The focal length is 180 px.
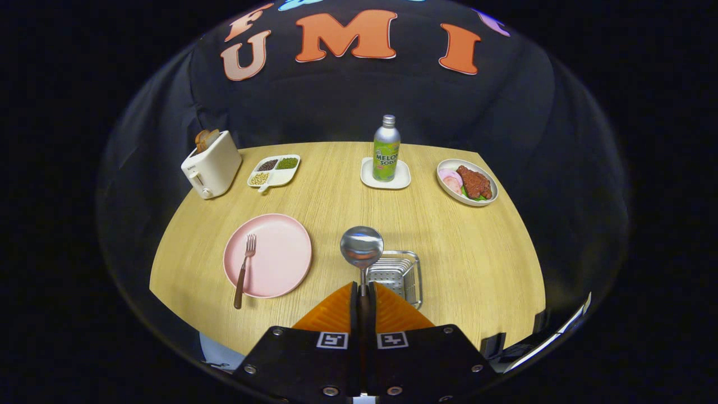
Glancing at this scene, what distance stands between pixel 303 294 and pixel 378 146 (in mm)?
376

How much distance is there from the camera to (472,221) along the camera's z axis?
0.39 metres

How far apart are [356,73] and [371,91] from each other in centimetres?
9.4

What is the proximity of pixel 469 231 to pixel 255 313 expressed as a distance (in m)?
0.48

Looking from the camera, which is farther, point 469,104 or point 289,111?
point 289,111

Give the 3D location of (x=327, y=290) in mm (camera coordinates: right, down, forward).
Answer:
(-61, 160, 283)

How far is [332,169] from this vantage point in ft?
1.72

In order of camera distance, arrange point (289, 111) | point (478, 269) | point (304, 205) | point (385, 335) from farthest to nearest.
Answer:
point (289, 111) > point (304, 205) > point (478, 269) > point (385, 335)

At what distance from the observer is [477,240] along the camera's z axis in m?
0.34

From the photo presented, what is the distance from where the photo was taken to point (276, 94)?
52.3 cm

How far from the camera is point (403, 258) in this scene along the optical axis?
0.30 m

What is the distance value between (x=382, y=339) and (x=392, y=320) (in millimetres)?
23

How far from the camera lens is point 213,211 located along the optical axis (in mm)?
408

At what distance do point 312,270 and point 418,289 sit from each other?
0.630ft

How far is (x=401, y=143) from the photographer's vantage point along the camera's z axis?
63.6 centimetres

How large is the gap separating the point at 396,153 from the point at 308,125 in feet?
1.50

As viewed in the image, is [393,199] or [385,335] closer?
[385,335]

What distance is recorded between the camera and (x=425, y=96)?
50.9 cm

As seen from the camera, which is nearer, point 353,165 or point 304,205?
point 304,205

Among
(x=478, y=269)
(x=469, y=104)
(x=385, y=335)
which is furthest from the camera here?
(x=469, y=104)

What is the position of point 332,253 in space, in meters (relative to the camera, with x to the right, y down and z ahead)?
(-0.059, 0.095, 0.337)

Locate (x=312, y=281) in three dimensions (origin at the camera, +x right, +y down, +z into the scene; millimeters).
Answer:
(-91, 146, 294)

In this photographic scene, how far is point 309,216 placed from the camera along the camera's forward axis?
1.320 ft
